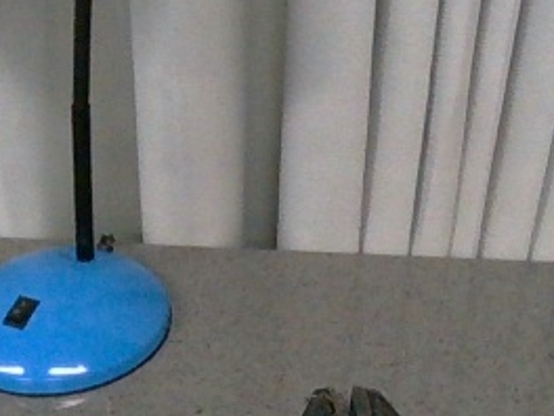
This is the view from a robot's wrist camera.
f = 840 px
Query: How far from the camera would you say point (24, 398) is? [centimetres]
Result: Roughly 47.7 centimetres
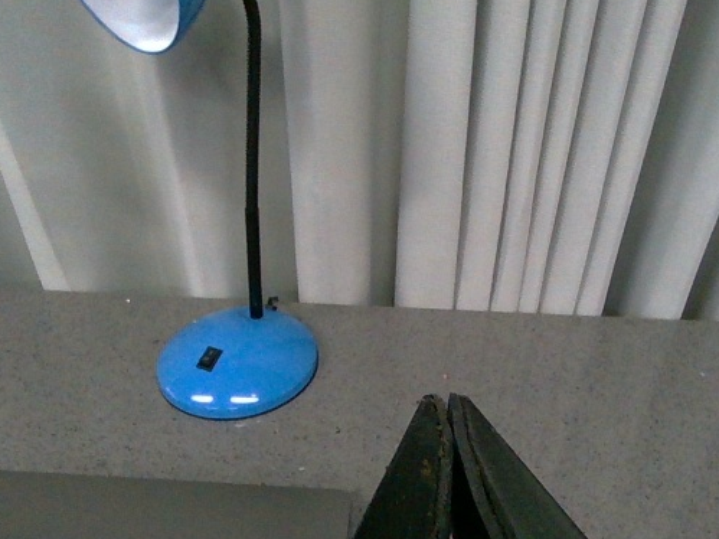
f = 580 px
Query: How far from the camera would you say point (505, 218) is? [centimetres]
Result: Roughly 52.8 centimetres
